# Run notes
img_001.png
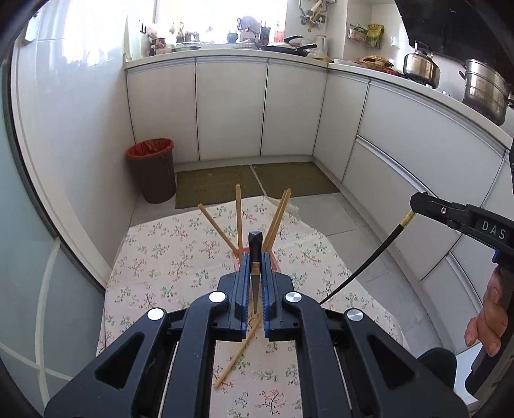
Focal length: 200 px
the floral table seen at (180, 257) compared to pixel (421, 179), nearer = floral table seen at (180, 257)
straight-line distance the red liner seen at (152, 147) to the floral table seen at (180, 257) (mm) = 801
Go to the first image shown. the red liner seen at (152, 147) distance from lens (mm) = 971
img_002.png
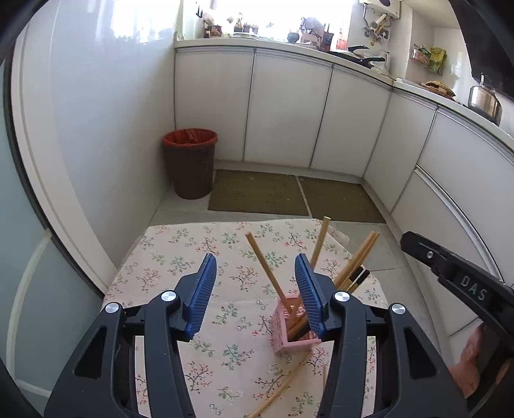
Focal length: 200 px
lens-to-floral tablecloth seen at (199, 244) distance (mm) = 427
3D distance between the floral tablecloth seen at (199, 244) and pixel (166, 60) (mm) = 824
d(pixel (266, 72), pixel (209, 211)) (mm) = 732
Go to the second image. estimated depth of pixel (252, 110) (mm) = 931
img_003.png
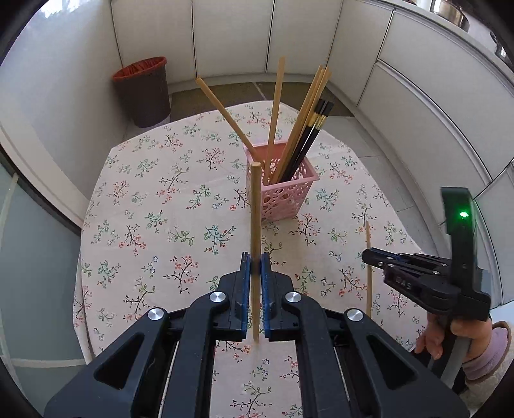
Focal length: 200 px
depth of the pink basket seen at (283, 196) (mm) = 257
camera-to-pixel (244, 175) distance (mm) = 354
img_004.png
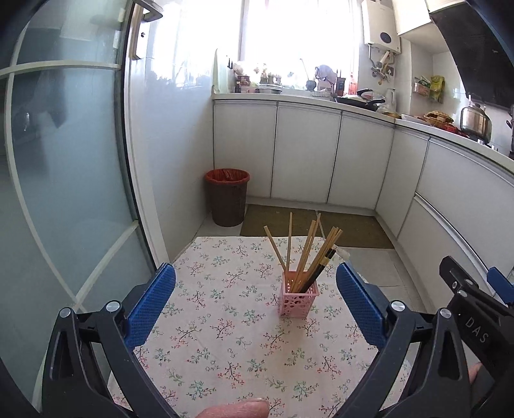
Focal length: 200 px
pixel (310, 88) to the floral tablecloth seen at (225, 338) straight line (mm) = 1802
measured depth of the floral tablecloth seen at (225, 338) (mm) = 369
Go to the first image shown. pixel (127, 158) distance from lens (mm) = 816
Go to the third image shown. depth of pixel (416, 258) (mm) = 181
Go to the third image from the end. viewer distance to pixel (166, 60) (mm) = 626
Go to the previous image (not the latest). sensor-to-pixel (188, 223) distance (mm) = 300
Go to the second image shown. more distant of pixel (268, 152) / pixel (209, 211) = pixel (268, 152)
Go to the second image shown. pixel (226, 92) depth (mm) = 857
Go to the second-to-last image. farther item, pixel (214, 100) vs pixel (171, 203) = pixel (171, 203)
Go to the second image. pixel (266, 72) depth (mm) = 799
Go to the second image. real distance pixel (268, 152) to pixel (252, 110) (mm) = 269
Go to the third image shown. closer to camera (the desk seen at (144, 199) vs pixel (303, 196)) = pixel (303, 196)
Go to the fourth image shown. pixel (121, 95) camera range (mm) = 283
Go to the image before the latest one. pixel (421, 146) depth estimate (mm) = 560
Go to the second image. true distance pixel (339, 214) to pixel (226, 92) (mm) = 866
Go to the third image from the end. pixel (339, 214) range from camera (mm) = 1001
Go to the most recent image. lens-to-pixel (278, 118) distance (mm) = 1104
